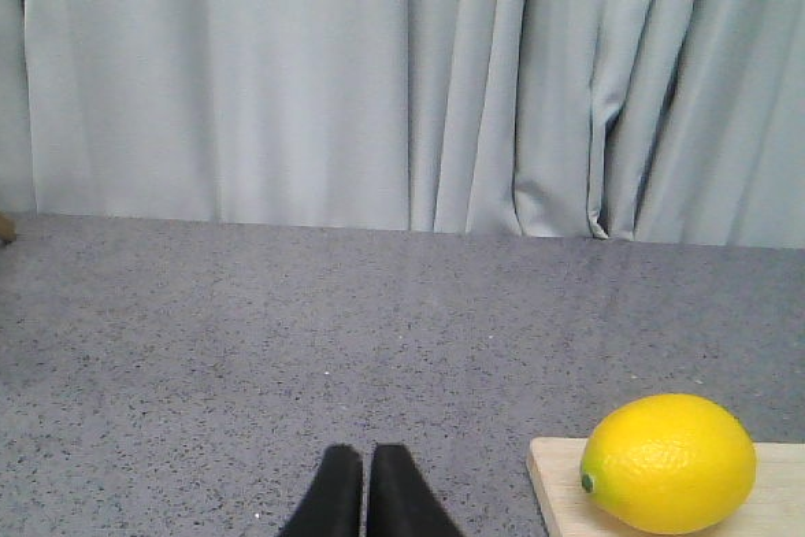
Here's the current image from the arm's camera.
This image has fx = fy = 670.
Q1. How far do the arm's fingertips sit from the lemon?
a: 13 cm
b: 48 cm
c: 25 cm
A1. c

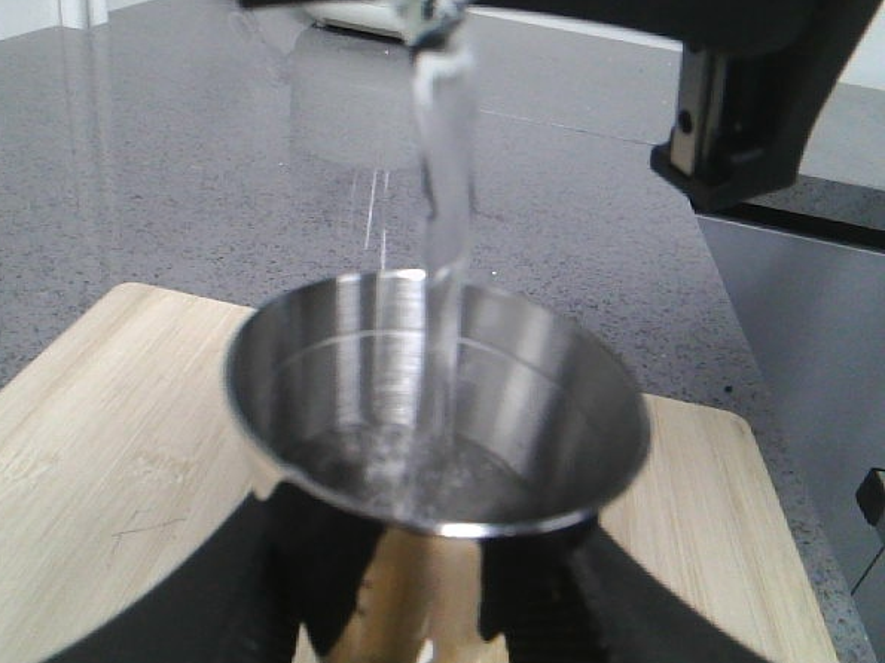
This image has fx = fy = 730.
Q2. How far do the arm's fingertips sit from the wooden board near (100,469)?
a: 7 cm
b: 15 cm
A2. b

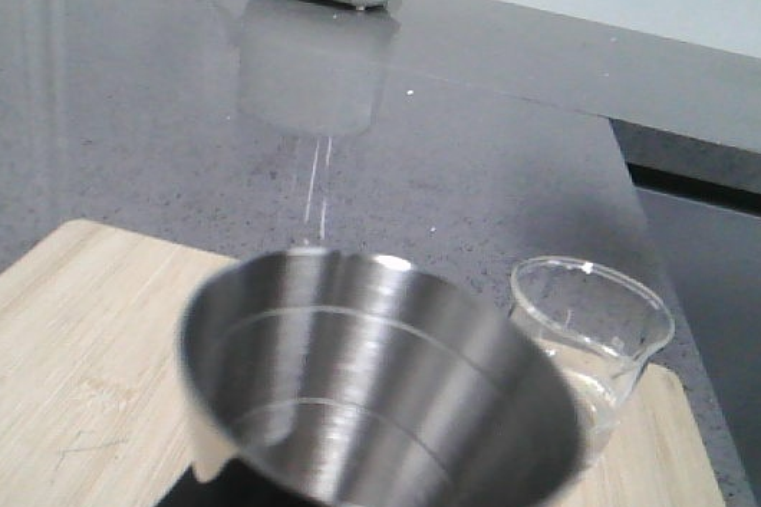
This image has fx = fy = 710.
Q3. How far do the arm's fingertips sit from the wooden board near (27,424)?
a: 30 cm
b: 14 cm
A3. b

